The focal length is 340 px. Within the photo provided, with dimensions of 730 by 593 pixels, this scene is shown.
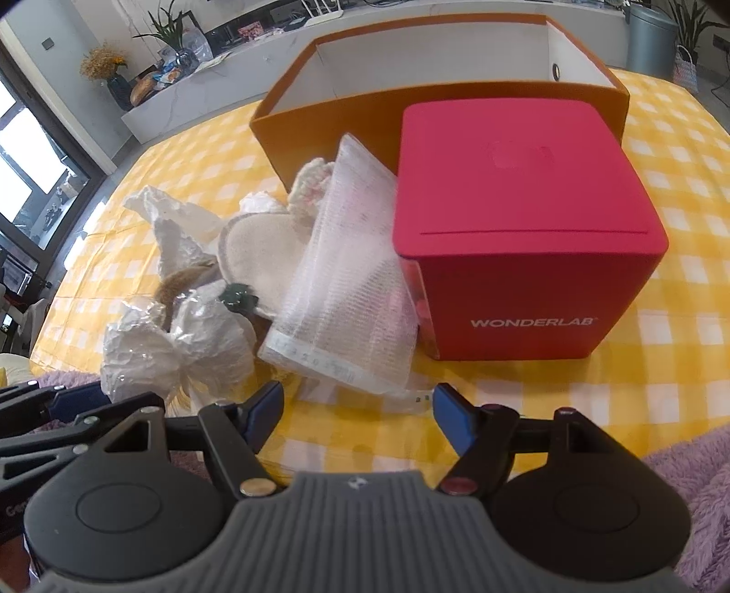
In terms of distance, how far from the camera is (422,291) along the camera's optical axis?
0.475 feet

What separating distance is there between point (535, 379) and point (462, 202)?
0.13 meters

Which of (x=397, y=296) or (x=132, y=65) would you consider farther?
(x=132, y=65)

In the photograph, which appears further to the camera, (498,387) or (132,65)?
(132,65)

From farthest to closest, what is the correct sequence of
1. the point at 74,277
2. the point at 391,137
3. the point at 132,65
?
the point at 132,65
the point at 74,277
the point at 391,137

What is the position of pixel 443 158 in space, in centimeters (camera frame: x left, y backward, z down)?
(-3.8, -14.3, -6.9)

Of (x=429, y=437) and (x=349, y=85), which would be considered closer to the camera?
(x=429, y=437)

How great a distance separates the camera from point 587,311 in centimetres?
13.7

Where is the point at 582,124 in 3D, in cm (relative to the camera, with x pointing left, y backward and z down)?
(-11.6, -13.1, -9.6)

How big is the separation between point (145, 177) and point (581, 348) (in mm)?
714

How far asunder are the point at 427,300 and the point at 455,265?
0.03 metres

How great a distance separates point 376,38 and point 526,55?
7.02 inches

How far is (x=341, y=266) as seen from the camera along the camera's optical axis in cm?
18.8

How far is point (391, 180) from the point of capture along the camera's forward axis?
211mm

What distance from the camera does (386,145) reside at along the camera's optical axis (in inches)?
9.26

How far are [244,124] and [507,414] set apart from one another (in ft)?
1.86

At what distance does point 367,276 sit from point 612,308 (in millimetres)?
132

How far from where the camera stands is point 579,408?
6.79 inches

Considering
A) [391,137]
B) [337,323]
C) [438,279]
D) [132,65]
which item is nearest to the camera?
[438,279]

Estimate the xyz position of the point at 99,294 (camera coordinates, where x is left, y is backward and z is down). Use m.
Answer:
(0.376, -0.388, -0.020)

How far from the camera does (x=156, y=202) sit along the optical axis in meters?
0.22

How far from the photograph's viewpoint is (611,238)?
3.97 inches

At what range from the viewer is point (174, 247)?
0.23 metres
